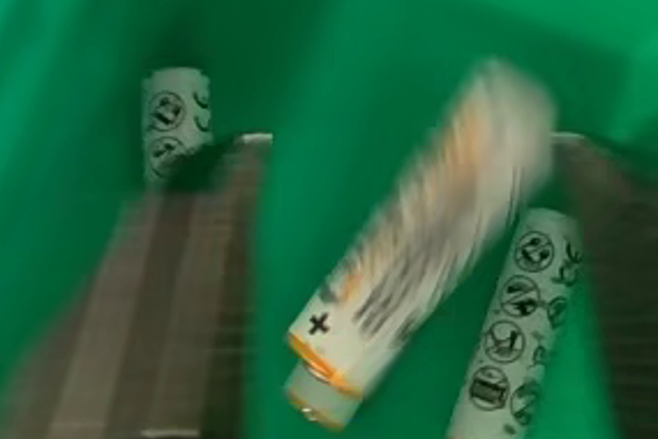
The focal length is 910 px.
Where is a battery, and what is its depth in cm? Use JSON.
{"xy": [502, 384], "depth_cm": 16.2}
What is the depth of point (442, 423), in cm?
16.5
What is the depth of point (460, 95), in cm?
17.3
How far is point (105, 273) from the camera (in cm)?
6.9
